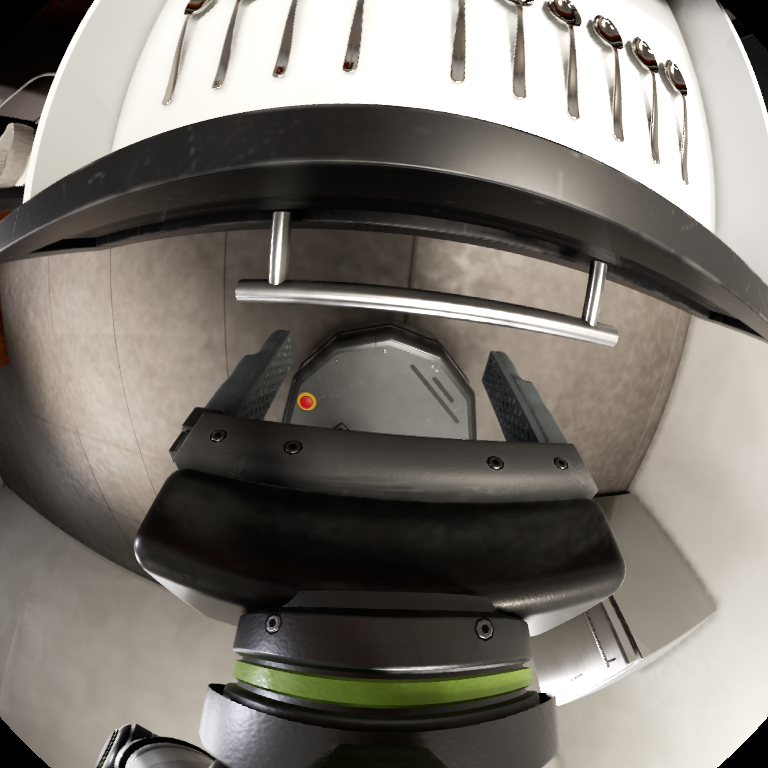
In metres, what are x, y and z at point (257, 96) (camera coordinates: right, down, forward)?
(-0.079, -0.180, 0.119)

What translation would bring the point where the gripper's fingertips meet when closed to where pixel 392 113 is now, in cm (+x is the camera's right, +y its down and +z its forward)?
(-0.1, -4.7, -11.2)

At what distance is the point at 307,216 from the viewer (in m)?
0.150

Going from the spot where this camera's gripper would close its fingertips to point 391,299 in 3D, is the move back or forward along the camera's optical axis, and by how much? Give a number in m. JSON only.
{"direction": "back", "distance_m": 0.033}

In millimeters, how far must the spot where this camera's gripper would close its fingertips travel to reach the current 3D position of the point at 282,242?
80

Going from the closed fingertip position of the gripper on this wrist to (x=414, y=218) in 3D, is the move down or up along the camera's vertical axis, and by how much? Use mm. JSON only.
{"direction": "up", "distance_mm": 75}

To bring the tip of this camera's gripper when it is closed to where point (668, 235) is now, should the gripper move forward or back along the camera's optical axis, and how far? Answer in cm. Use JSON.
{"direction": "back", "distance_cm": 10.6}

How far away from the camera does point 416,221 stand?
151mm

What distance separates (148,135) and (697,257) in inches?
12.38

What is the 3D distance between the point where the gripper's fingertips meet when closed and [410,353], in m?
0.532

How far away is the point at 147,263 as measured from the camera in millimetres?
834

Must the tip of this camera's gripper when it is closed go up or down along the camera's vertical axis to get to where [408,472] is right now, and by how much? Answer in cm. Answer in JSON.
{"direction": "down", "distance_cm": 3.5}

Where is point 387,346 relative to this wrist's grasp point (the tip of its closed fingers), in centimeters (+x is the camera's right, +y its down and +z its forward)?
(0.4, -6.9, 52.1)

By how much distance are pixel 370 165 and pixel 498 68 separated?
0.175 metres

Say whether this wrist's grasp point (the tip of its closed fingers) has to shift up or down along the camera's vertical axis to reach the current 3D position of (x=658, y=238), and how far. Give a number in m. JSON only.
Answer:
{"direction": "up", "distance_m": 0.028}

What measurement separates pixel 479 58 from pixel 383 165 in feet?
0.572

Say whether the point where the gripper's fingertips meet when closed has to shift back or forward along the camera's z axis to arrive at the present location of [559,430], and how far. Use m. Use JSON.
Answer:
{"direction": "back", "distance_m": 0.058}

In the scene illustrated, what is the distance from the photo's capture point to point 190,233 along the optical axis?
0.173 metres

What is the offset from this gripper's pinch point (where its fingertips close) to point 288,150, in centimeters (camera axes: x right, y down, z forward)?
(-2.6, -4.0, -10.8)

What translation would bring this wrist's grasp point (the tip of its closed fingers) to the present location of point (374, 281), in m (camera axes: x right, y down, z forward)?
(-0.032, -0.290, 0.714)
